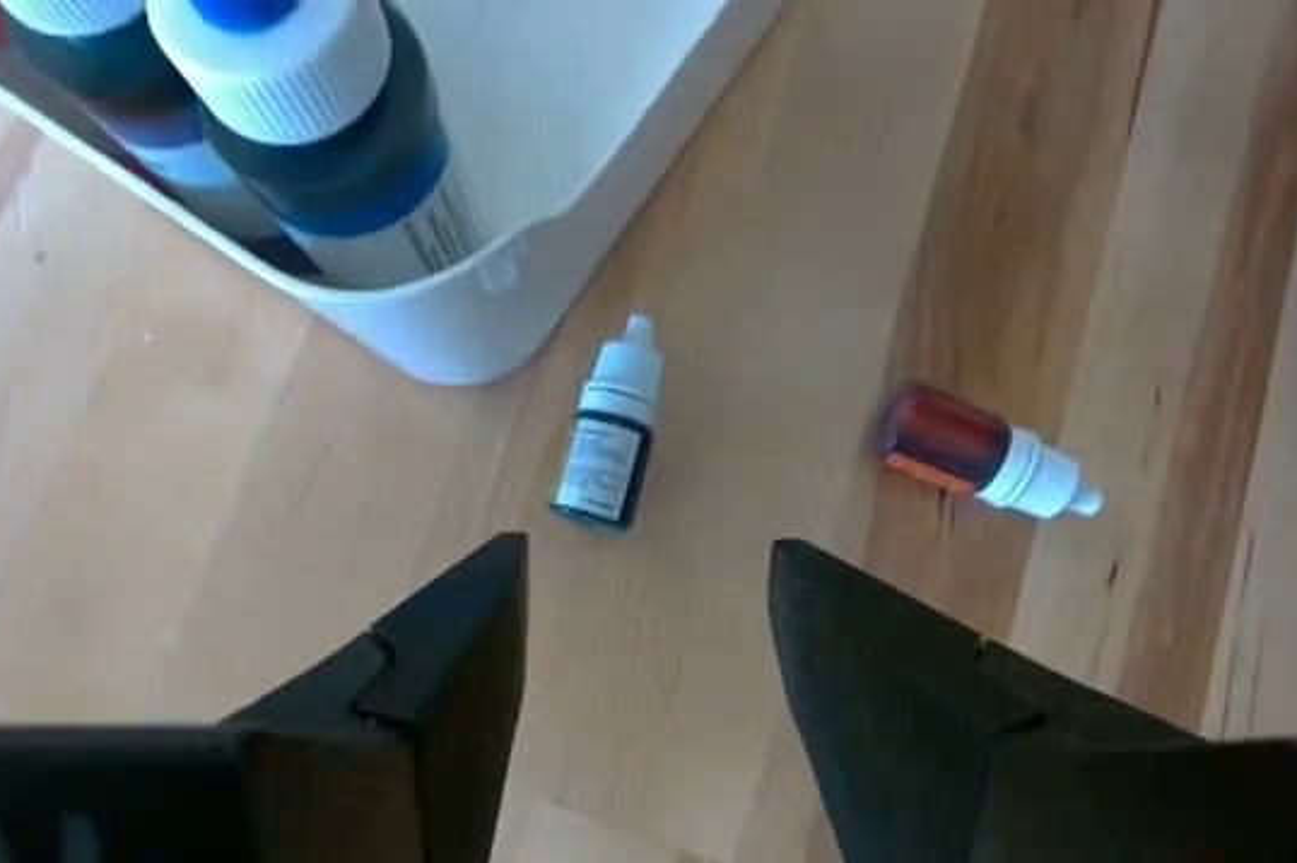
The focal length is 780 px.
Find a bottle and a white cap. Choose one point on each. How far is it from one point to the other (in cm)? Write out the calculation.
Bottle: pixel (955, 447), depth ≈ 16.8 cm
White cap: pixel (280, 61), depth ≈ 9.5 cm
Difference in the image plane ≈ 12.6 cm
Depth difference = 16.8 - 9.5 = 7.3 cm
Distance = √(difference in the image plane² + depth difference²) = √(12.6² + 7.3²) = 14.6 cm
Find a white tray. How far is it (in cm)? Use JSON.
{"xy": [579, 83], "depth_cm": 20.1}
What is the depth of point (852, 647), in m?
0.082
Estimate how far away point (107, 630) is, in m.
0.178
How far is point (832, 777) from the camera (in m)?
0.087
